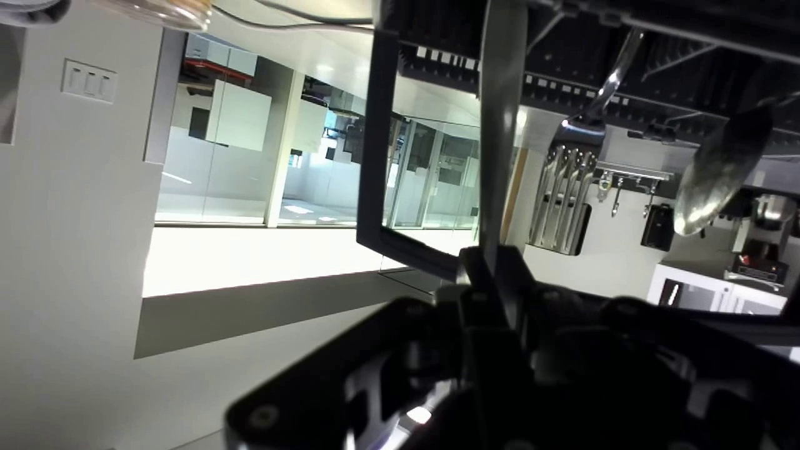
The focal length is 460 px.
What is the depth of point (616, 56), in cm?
19.3
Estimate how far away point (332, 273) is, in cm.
434.3
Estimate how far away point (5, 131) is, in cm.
151.5
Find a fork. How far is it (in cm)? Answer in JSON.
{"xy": [584, 132], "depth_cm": 21.5}
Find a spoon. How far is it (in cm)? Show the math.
Position in the image: (718, 171)
Edges: (697, 150), (743, 183)
Size in the image = sqrt((743 - 697)^2 + (183 - 150)^2) = 57 px
Physical size ≈ 2.4 cm
Depth = focal length * physical size / size in the image = 460 * 2.4 / 57 = 19.4 cm
